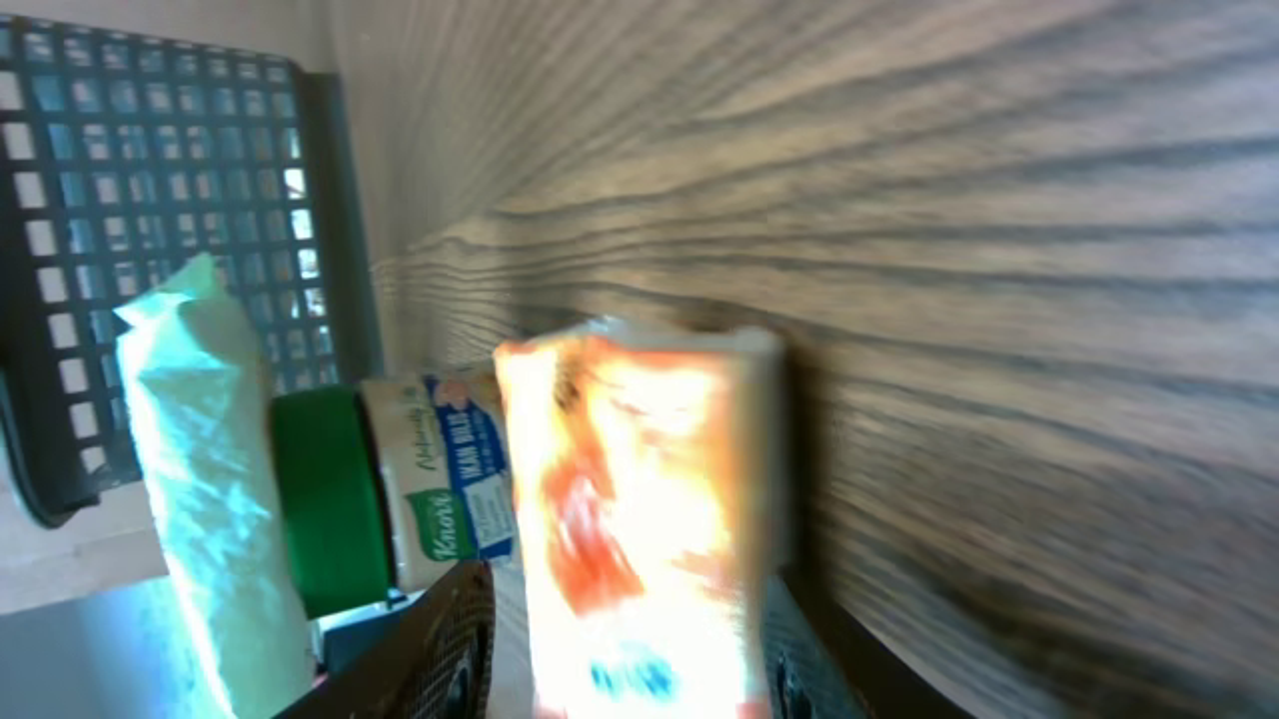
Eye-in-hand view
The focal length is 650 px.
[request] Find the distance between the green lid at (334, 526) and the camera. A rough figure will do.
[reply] 17 cm
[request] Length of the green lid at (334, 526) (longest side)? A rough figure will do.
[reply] 6 cm
